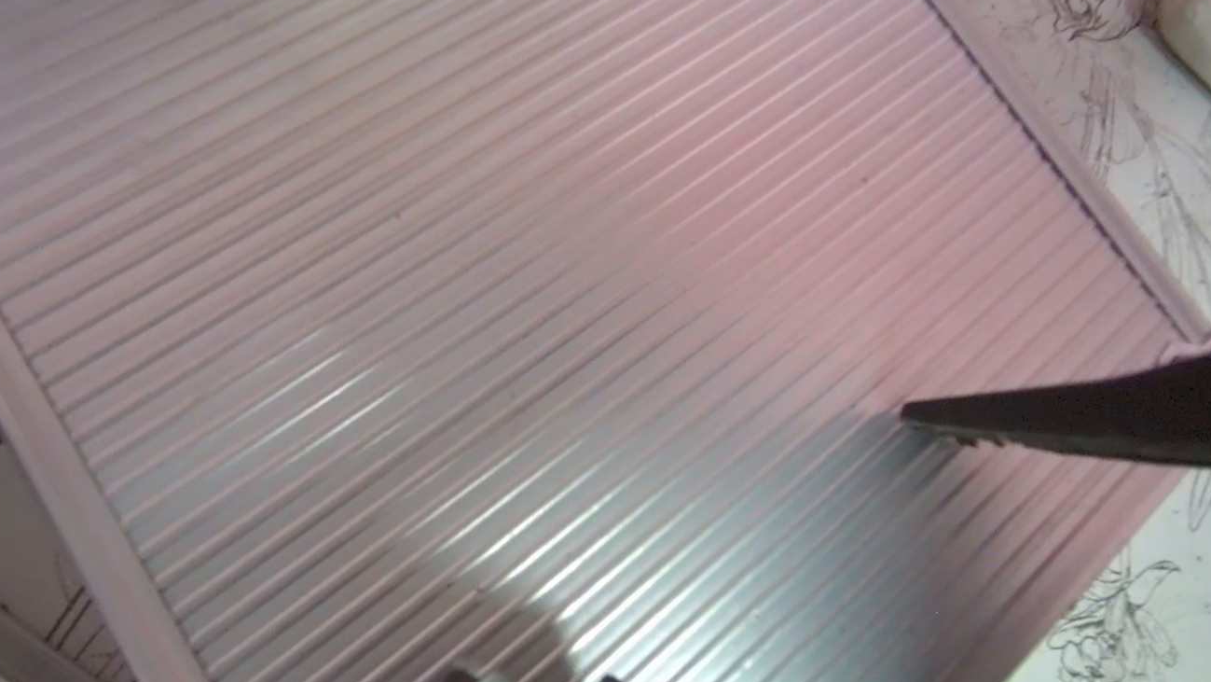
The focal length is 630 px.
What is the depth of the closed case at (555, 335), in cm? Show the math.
Actual span: about 19.2 cm
Opposite edges: (146, 569), (992, 87)
Span in pixels = sqrt((992 - 146)^2 + (569 - 87)^2) = 974 px
Depth = focal length * actual span / span in pixels = 630 * 19.2 / 974 = 12.4 cm
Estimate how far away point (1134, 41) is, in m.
0.23
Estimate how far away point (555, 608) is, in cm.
10.4
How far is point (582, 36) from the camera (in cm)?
12.7
